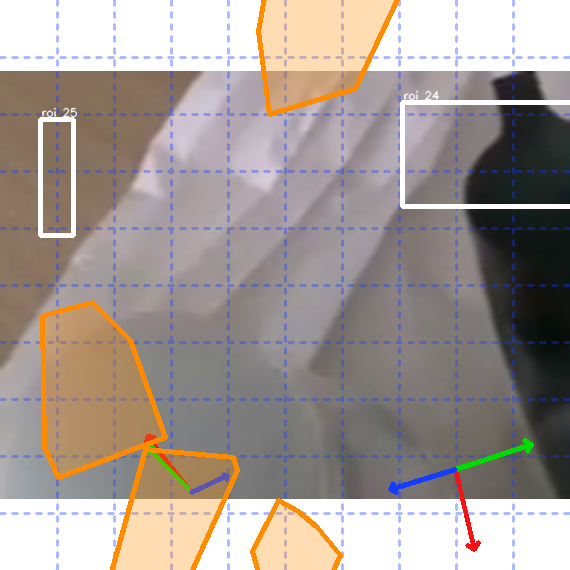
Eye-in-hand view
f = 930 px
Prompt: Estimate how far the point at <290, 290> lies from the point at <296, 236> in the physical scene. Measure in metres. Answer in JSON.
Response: {"answer_m": 0.021}

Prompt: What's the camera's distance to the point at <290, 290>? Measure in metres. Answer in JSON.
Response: {"answer_m": 0.329}

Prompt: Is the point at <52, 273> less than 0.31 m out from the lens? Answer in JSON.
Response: {"answer": false}

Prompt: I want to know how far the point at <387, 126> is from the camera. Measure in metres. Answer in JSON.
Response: {"answer_m": 0.335}

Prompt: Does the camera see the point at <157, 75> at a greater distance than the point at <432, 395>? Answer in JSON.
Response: {"answer": true}

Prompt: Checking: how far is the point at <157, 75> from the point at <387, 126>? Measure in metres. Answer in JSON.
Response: {"answer_m": 0.153}

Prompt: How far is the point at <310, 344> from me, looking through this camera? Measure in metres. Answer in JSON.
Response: {"answer_m": 0.317}

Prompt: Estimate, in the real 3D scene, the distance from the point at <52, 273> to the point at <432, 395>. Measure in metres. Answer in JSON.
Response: {"answer_m": 0.178}

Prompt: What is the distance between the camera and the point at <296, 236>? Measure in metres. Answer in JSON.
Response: {"answer_m": 0.337}

